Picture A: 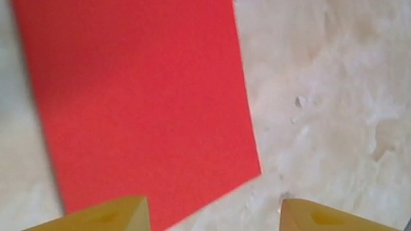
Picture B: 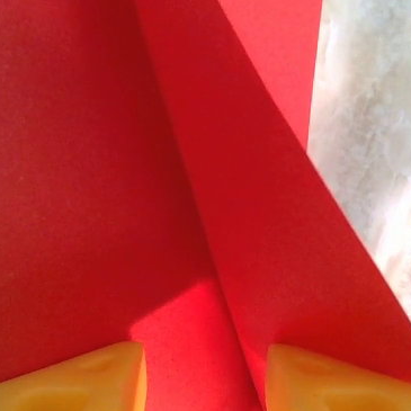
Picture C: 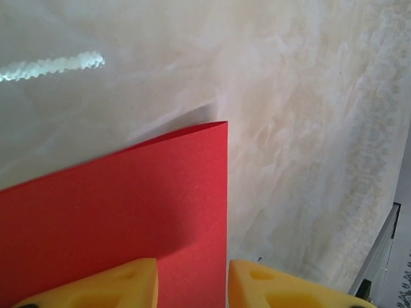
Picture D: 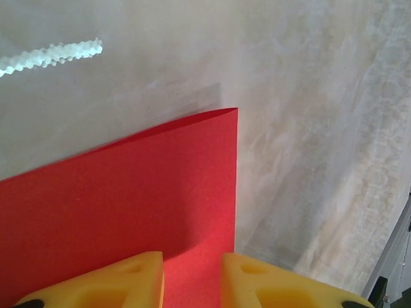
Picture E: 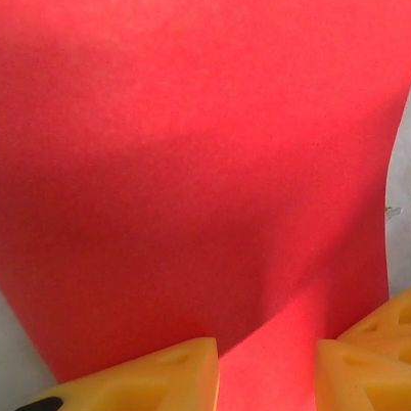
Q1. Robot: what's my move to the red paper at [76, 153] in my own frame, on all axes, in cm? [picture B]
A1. left: 2.1, up: 4.8 and back: 0.2

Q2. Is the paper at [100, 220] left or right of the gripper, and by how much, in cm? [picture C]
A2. left: 2.3

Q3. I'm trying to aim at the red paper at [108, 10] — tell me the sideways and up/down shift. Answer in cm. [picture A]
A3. left: 4.3 and up: 1.9

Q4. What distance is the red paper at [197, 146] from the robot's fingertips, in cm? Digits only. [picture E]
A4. 5.1

